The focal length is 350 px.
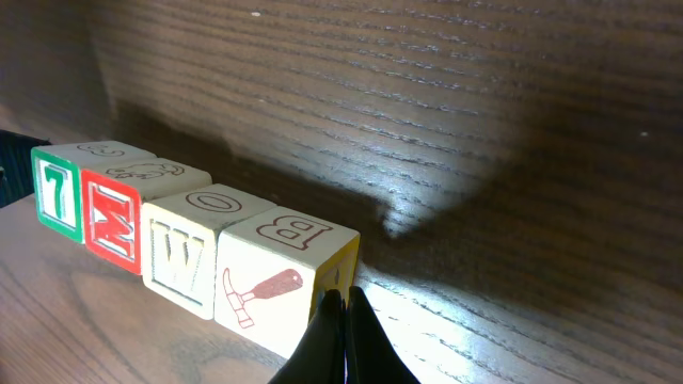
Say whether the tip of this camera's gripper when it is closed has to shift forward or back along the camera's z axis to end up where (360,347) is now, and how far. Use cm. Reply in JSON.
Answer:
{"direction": "back", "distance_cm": 3.2}

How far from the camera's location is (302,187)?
113mm

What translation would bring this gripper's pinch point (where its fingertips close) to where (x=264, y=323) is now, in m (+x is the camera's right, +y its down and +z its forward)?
(-0.019, -0.001, -0.006)

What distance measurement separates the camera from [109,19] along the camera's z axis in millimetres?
135

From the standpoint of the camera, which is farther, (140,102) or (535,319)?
(140,102)

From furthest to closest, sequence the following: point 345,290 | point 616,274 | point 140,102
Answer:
point 140,102 > point 345,290 > point 616,274

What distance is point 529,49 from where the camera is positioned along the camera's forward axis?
0.079 m

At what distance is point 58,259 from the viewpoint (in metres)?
0.193

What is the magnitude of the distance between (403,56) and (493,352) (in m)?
0.086

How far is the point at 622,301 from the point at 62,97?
22.1cm

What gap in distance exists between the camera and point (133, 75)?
0.445 feet

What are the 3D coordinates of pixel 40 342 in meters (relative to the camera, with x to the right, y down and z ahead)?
(-0.194, 0.099, 0.224)

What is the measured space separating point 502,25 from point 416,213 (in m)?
0.051

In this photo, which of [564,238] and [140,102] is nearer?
[564,238]

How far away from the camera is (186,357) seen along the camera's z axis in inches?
6.28

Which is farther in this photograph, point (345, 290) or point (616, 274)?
point (345, 290)

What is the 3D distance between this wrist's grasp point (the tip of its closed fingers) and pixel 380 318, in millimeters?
21

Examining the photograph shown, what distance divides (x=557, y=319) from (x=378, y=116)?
0.071m

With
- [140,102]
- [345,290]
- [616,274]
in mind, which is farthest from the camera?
[140,102]

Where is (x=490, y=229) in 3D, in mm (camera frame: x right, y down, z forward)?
(40, 10, 91)

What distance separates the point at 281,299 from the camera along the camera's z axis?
0.085 meters

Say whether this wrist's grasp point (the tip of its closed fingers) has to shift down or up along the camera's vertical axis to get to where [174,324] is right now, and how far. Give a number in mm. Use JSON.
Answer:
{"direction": "down", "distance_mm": 27}

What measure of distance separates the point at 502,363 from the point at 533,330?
1.4 centimetres

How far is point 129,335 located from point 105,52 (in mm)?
136

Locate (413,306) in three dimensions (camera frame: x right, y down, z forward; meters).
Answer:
(0.023, 0.035, 0.105)

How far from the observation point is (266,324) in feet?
0.290

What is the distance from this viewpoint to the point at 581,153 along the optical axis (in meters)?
0.079
